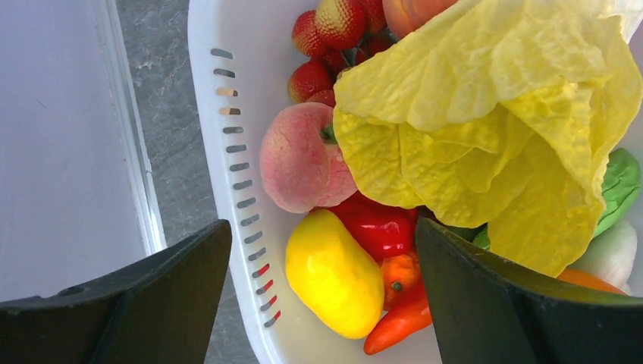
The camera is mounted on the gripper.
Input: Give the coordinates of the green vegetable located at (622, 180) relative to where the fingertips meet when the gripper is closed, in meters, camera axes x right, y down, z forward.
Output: (0.182, -0.020, 0.048)
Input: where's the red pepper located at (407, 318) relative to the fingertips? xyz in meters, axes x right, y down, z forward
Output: (0.066, 0.089, 0.108)
